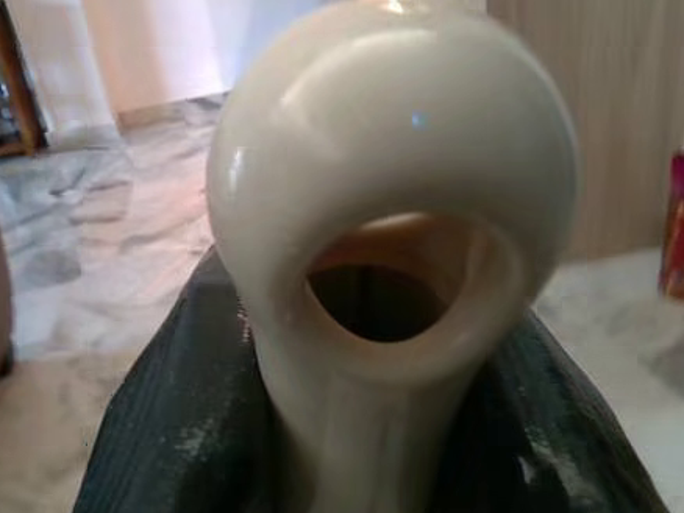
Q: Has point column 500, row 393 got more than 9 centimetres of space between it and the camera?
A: No.
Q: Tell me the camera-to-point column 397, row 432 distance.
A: 6.4 centimetres.
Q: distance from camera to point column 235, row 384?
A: 6.3 centimetres.
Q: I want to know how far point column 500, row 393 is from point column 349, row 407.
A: 1.7 centimetres.
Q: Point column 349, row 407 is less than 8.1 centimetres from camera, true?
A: Yes.
